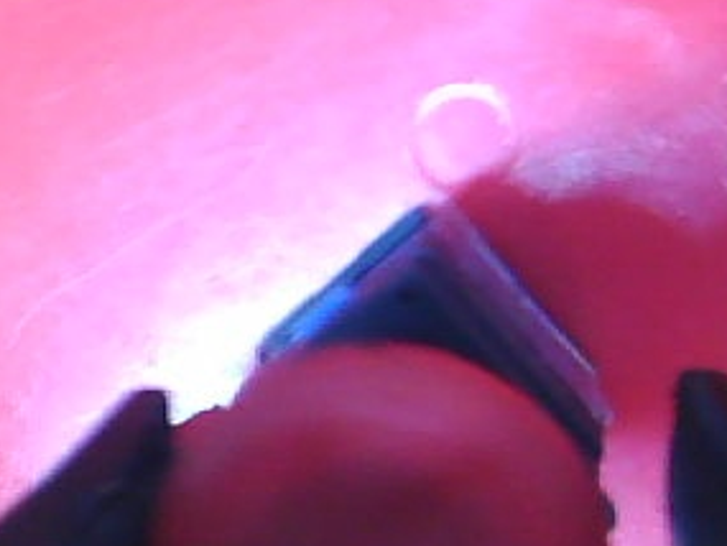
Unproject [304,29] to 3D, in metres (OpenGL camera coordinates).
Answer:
(-0.009, 0.035, -0.180)

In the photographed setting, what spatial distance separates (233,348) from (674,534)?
88 mm

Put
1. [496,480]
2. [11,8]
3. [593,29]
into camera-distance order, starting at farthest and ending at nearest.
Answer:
1. [11,8]
2. [593,29]
3. [496,480]

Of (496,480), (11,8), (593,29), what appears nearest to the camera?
(496,480)

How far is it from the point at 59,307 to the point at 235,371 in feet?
0.10

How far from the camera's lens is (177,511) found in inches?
4.10

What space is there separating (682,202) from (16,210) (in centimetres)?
10.1

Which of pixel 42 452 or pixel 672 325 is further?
pixel 42 452

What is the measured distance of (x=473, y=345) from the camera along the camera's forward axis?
5.30 inches

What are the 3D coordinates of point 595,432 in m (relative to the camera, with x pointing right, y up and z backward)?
(0.030, -0.021, -0.166)

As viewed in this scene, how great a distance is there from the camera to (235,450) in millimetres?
103

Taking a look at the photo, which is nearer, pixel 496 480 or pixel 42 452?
pixel 496 480

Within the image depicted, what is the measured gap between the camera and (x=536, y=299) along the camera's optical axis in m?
0.17

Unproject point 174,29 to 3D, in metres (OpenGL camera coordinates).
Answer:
(-0.028, 0.036, -0.186)

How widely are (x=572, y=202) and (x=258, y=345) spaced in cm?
5.0

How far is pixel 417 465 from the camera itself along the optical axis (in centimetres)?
9.9

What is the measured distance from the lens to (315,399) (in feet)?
0.34

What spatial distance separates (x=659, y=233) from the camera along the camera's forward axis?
0.555 feet

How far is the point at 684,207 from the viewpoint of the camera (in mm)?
168

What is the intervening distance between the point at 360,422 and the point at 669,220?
82mm

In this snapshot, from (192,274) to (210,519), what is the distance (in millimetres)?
90

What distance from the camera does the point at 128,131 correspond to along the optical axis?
0.623 feet

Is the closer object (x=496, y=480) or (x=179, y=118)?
(x=496, y=480)
